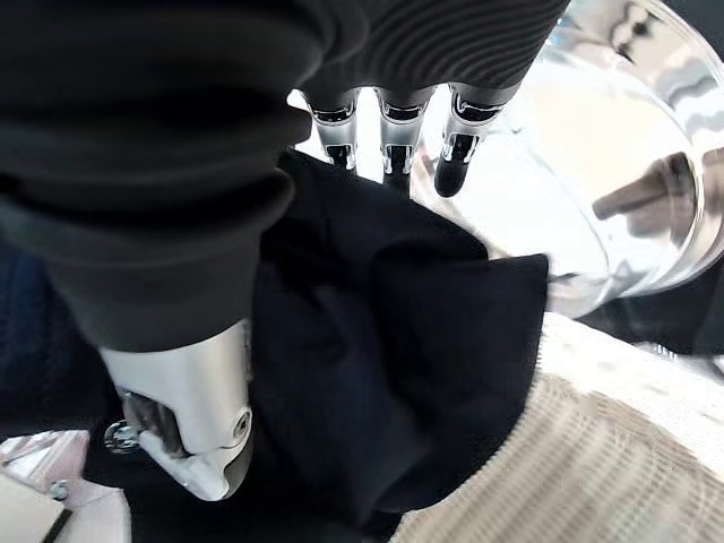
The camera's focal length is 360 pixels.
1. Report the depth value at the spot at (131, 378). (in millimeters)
around 77 millimeters
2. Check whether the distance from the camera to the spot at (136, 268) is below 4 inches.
yep
